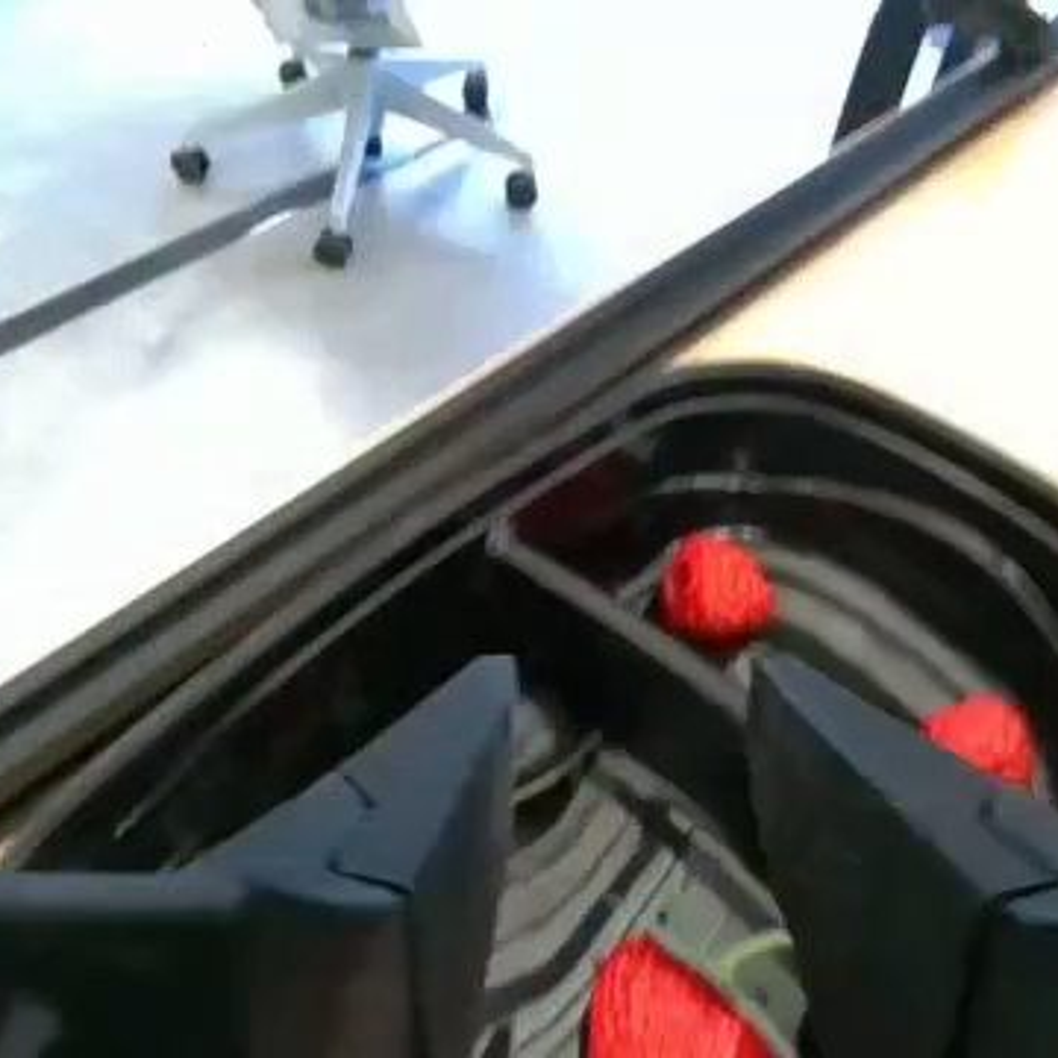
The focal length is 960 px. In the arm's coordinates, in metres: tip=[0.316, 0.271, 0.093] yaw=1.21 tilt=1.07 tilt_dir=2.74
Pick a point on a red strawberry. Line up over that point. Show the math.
Red strawberry: at (665, 1015)
Where the gripper would land: (567, 941)
Error right in the picture ~ 0.016 m
Error up in the picture ~ -0.014 m
Picture right, in the arm's axes = (cos(yaw), sin(yaw)) = (cos(1.21), sin(1.21)) = (0.353, 0.936)
Picture up, in the arm's axes = (-sin(yaw), cos(yaw)) = (-0.936, 0.353)
Move = error right * picture right + error up * picture up = 0.016 * (0.353, 0.936) + (-0.014) * (-0.936, 0.353) = (0.019, 0.010) m
New position = tip + move = (0.316, 0.271) + (0.019, 0.010) = (0.335, 0.281) m
Length of the move = sqrt(0.019**2 + 0.010**2) = 0.021 m
Lined up before the move (within 0.02 m)? 0.021 >= 0.02, so no
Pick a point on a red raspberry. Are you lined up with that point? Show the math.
Red raspberry: at (980, 730)
Where the gripper would land: (567, 941)
Error right in the picture ~ 0.089 m
Error up in the picture ~ 0.043 m
Picture right, in the arm's axes = (cos(yaw), sin(yaw)) = (cos(1.21), sin(1.21)) = (0.353, 0.936)
Picture up, in the arm's axes = (-sin(yaw), cos(yaw)) = (-0.936, 0.353)
Move = error right * picture right + error up * picture up = 0.089 * (0.353, 0.936) + 0.043 * (-0.936, 0.353) = (-0.009, 0.098) m
New position = tip + move = (0.316, 0.271) + (-0.009, 0.098) = (0.307, 0.369) m
Length of the move = sqrt((-0.009)**2 + 0.098**2) = 0.098 m
Lined up (within 0.02 m)? 0.098 >= 0.02, so no
